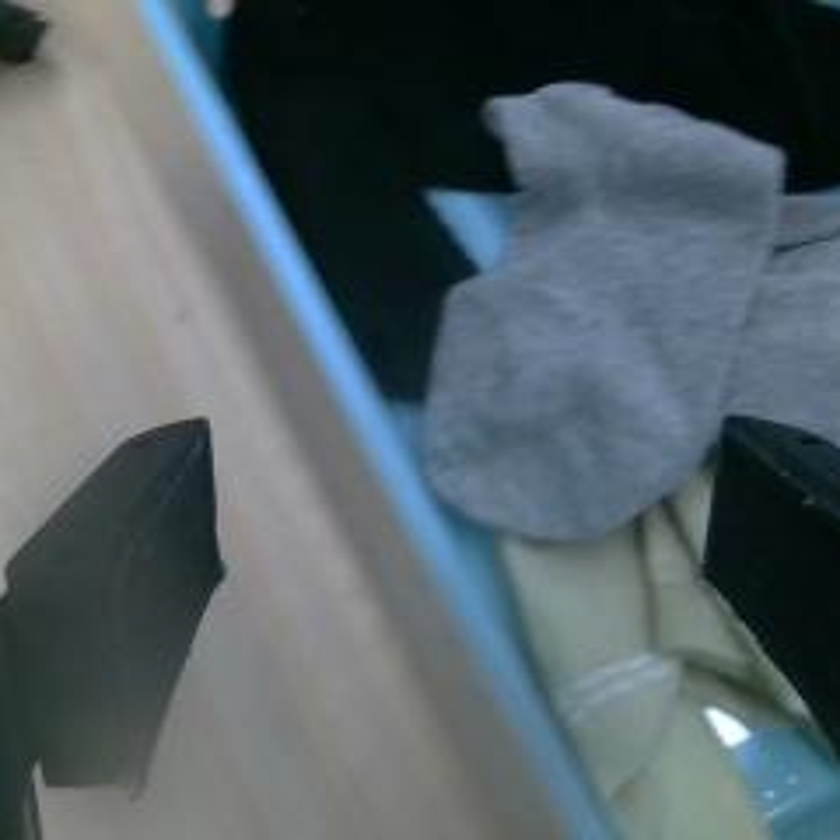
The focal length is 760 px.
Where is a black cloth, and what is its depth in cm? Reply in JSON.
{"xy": [362, 78], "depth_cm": 24.1}
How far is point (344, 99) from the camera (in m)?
0.233
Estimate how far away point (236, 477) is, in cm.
22.7
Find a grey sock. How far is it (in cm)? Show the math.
Position in the image: (589, 337)
Edge pixels: (552, 537), (644, 106)
Apparent size = √((644 − 552)² + (537 − 106)²) = 441 px
Physical size ≈ 11.2 cm
Depth = focal length × physical size ÷ apparent size = 760 × 11.2 ÷ 441 = 19.3 cm
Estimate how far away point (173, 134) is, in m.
0.255
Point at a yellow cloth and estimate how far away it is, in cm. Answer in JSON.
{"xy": [645, 652], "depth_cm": 18.7}
